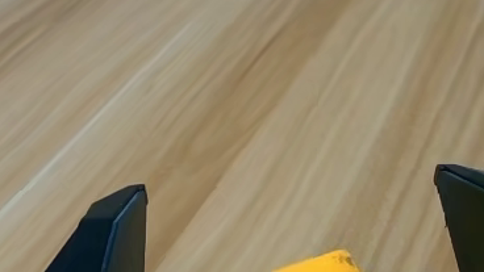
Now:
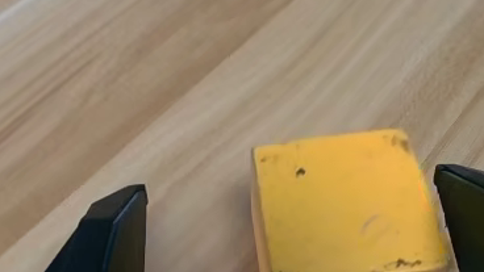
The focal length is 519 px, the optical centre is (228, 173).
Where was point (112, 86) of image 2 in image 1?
hidden
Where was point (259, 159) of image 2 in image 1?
out of view
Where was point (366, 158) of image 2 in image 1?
out of view
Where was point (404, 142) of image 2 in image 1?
[348, 258]
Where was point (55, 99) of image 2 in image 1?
hidden
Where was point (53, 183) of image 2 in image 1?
out of view
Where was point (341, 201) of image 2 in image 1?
out of view
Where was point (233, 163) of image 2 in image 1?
out of view
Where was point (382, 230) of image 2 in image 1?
out of view
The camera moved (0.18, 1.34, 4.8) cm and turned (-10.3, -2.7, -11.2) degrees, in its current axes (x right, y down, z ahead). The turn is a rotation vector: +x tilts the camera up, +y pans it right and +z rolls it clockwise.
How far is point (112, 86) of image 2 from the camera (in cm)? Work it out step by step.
Match in image 1: hidden, so can't triangulate
Depth ≈ 19.3 cm
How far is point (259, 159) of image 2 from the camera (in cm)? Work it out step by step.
Match in image 1: out of view, so can't triangulate
Depth ≈ 12.9 cm
